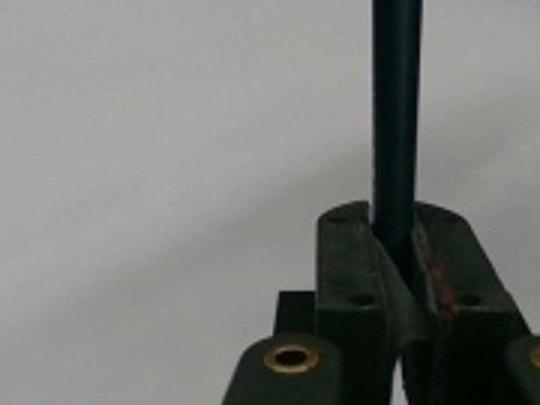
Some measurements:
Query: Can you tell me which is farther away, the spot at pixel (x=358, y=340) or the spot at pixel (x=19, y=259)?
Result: the spot at pixel (x=19, y=259)
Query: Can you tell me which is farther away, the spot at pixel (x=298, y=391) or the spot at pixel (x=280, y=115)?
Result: the spot at pixel (x=280, y=115)
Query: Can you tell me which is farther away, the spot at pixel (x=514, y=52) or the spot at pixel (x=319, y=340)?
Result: the spot at pixel (x=514, y=52)
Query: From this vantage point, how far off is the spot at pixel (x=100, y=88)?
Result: about 30.2 centimetres
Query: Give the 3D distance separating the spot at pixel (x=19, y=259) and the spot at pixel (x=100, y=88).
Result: about 12.2 centimetres
